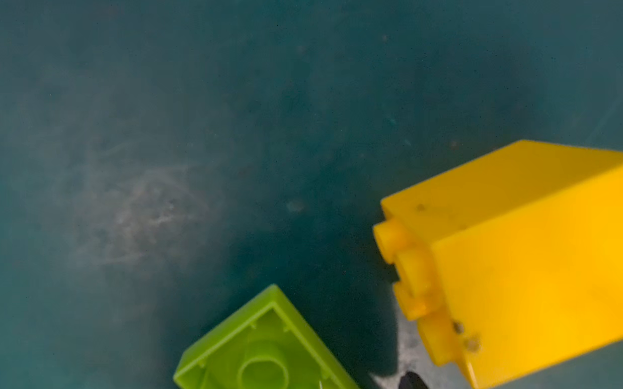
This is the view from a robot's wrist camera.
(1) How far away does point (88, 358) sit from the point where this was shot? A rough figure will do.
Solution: Looks like 0.10m.
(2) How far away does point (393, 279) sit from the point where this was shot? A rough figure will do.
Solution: Looks like 0.10m.
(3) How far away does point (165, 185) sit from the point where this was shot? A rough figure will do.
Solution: Looks like 0.08m.
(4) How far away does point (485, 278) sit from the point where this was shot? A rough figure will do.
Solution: Looks like 0.06m.
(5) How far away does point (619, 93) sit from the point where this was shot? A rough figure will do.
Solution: Looks like 0.09m.
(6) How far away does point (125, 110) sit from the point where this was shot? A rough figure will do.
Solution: Looks like 0.08m.
